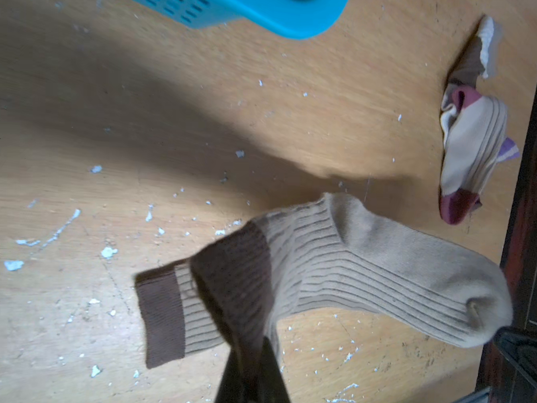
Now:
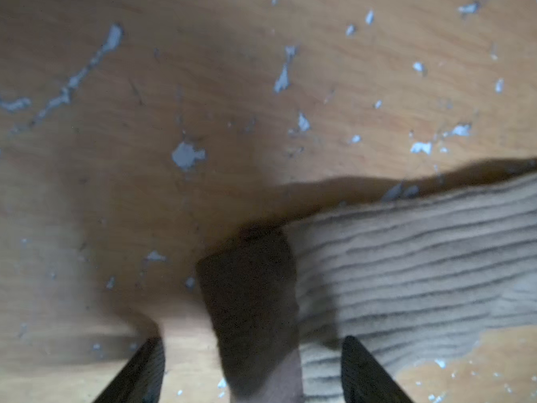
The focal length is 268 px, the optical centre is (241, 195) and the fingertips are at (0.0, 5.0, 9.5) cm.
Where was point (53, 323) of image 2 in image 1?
[38, 346]
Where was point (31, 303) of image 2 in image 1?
[28, 336]
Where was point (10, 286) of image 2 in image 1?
[19, 327]
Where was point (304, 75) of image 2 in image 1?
[158, 213]
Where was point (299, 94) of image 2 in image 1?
[157, 220]
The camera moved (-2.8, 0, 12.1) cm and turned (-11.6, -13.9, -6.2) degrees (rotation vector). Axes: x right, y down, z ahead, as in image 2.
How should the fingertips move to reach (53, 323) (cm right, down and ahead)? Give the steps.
In image 1: (38, 346)
Lens distortion: small
Without the rotation = (38, 346) rotated by (11.6, 13.9, 6.2) degrees = (127, 252)
Parallax in x = 127 - 53 = 74 px
Pixels from centre = 127 - 241 = -114 px
Depth = (focal length * move right - pixels from centre * move ahead) / parallax = (268 * (-2.8) - (-114) * 12.1) / 74 = (-750.4 - (-1379.4)) / 74 = 629 / 74 = 8.5 cm
Right of the camera ≈ -6.0 cm
Down from the camera ≈ 3.8 cm
Offset = (right, down, depth) - fingertips = (-6.0, 3.8, 8.5) - (0.0, 5.0, 9.5) = (-6.0, -1.2, -1.0) cm
Between the fingers? no
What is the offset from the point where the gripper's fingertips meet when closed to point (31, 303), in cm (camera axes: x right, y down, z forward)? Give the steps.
In image 1: (28, 336)
Lens distortion: small
Without the rotation = (28, 336) rotated by (11.6, 13.9, 6.2) degrees = (120, 243)
Parallax in x = 120 - 31 = 89 px
Pixels from centre = 120 - 241 = -121 px
Depth = (focal length * move right - pixels from centre * move ahead) / parallax = (268 * (-2.8) - (-121) * 12.1) / 89 = (-750.4 - (-1464.1)) / 89 = 713.7 / 89 = 8.0 cm
Right of the camera ≈ -6.3 cm
Down from the camera ≈ 3.0 cm
Offset = (right, down, depth) - fingertips = (-6.3, 3.0, 8.0) - (0.0, 5.0, 9.5) = (-6.3, -2.0, -1.5) cm
Between the fingers? no
